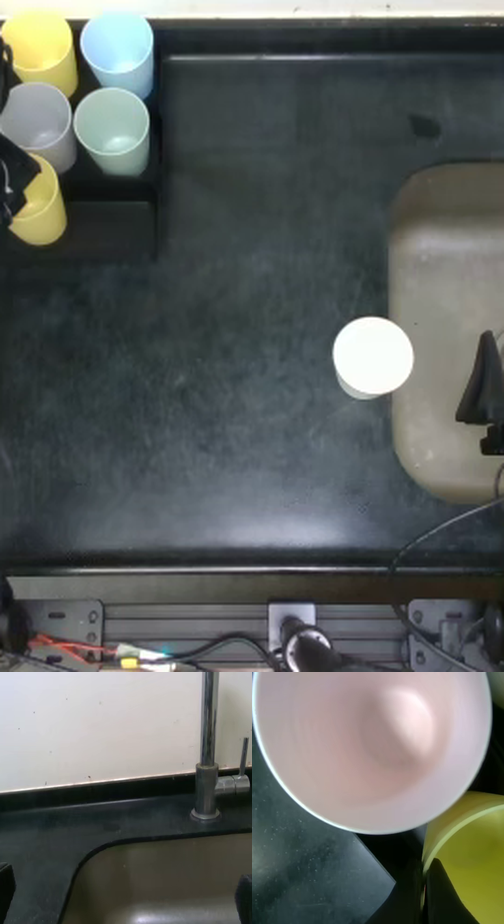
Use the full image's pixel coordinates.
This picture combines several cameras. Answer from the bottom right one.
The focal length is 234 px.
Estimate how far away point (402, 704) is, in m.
0.15
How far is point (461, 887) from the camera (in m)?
0.15
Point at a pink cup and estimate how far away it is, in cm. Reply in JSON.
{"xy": [369, 744], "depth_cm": 14.6}
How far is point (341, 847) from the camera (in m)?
0.18
